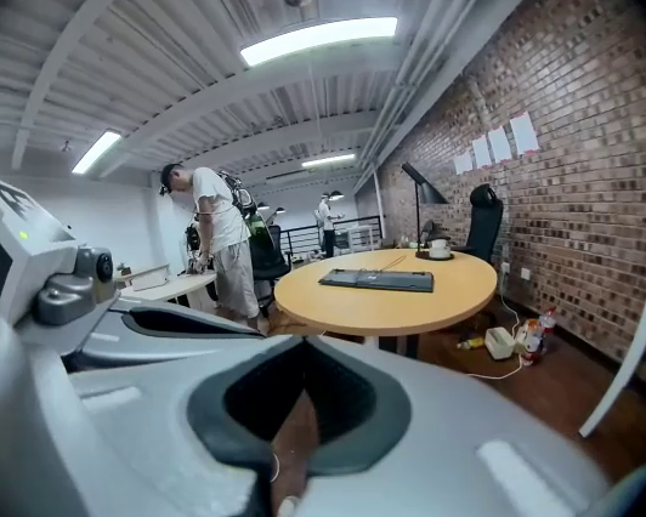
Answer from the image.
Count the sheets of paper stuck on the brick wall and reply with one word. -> Four
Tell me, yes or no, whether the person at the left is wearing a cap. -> Yes, a dark cap.
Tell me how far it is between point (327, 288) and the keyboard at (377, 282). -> 0.6 feet
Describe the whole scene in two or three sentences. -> The view looks past a grey and black gripper into a room with a white beamed ceiling, bright ceiling lights and a brick wall on the right. A round wooden table holds a dark, flat rectangular object and a black lamp. On the left, a person in a white T-shirt, shorts and a dark cap leans over another table, and someone else stands farther back.
